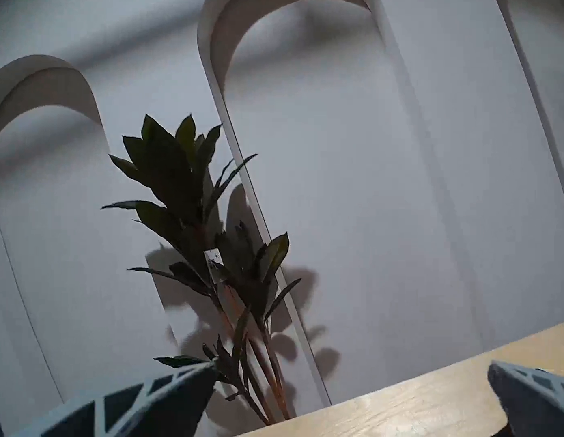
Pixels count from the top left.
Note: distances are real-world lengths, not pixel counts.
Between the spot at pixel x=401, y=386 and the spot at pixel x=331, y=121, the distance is 1.54 m.
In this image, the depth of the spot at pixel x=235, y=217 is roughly 1.67 m.
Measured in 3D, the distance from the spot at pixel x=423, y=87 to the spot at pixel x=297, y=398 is 1.43 m.
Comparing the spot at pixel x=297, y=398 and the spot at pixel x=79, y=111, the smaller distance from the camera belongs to the spot at pixel x=297, y=398.
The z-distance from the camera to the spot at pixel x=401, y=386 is 0.45 m.
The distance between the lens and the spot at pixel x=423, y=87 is 1.60 m.
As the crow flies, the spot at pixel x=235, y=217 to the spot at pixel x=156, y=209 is 0.33 m.
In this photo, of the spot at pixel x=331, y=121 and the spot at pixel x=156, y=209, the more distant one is the spot at pixel x=331, y=121.
